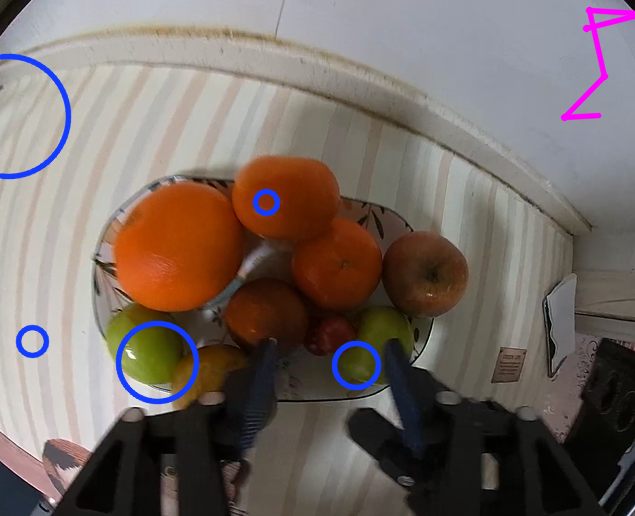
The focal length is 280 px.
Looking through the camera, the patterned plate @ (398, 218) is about 0.218 meters away.
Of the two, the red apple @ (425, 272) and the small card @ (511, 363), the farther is the small card.
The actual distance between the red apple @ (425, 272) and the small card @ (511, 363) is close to 0.272 meters.
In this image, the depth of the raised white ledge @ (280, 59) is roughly 0.192 meters.
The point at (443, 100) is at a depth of 0.213 meters.
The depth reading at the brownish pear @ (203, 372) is 0.130 meters.
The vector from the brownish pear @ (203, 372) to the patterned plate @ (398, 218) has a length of 0.180 meters.
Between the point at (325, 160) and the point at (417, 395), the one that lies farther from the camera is the point at (325, 160).
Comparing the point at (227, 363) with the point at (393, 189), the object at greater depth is the point at (393, 189).
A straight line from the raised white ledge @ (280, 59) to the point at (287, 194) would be 0.149 meters long.
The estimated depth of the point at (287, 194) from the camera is 0.139 meters.
